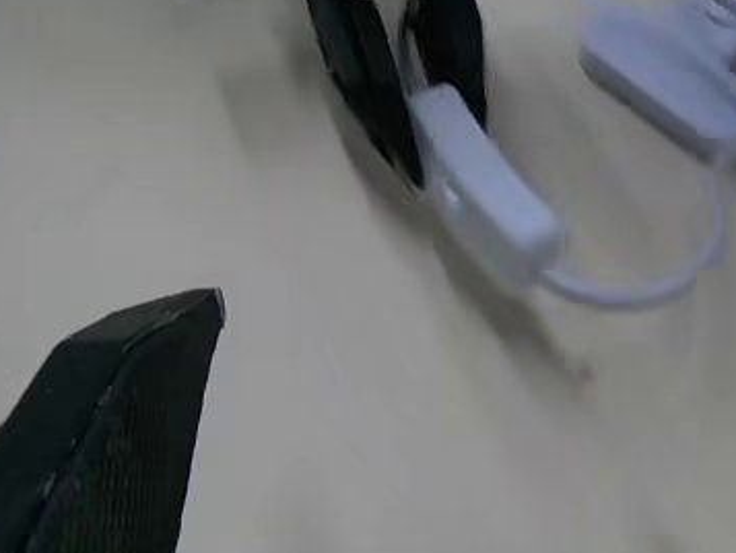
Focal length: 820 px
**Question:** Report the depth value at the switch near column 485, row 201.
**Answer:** About 0.19 m

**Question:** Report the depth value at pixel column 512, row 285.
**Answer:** About 0.19 m

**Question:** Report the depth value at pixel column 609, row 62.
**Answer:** About 0.28 m

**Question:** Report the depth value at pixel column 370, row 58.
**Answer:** About 0.21 m

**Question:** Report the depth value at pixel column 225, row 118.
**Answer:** About 0.27 m

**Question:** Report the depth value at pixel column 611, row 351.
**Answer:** About 0.23 m

